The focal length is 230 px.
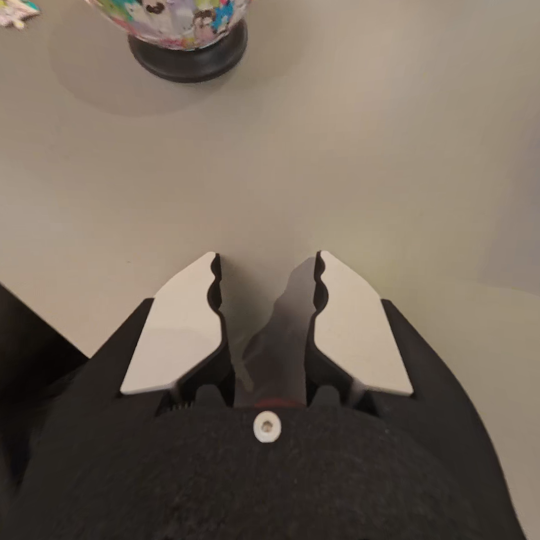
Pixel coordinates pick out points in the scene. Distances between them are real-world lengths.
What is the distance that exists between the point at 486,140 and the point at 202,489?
0.855 ft

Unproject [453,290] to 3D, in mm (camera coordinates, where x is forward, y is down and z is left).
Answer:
(149, 13, -121)

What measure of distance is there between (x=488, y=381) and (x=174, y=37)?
28.0 centimetres

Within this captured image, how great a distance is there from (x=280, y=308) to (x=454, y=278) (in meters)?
0.118

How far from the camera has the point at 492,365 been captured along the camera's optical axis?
0.140 m

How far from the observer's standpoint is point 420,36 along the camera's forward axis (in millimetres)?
189

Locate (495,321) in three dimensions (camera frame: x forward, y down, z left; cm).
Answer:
(14.6, 3.3, -14.5)

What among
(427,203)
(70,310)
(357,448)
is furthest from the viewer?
(427,203)

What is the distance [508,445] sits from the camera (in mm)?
132

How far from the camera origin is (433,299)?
0.483 feet

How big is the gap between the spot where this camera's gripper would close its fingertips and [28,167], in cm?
17.1

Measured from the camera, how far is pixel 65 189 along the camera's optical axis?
150 millimetres

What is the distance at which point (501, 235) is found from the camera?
15.8 cm

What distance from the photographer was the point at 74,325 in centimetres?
13.3

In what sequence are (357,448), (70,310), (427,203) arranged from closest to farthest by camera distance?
(357,448) → (70,310) → (427,203)

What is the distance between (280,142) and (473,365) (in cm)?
19.4

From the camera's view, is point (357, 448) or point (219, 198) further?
point (219, 198)

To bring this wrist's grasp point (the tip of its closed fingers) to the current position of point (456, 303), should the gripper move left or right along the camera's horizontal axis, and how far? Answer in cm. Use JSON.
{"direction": "right", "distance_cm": 12.2}

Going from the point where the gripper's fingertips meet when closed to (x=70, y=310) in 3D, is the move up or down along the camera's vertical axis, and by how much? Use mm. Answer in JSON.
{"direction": "down", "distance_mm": 34}

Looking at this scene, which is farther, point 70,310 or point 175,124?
point 175,124

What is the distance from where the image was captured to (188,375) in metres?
0.063

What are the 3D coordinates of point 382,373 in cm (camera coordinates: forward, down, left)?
(6.4, 2.9, -3.2)

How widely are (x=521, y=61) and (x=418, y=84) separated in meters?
0.096

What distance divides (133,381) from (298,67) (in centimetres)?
23.0

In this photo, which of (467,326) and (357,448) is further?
(467,326)

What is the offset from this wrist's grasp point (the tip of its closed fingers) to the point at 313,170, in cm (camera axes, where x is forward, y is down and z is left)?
(1.8, -6.1, -3.1)

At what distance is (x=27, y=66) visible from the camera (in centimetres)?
16.6
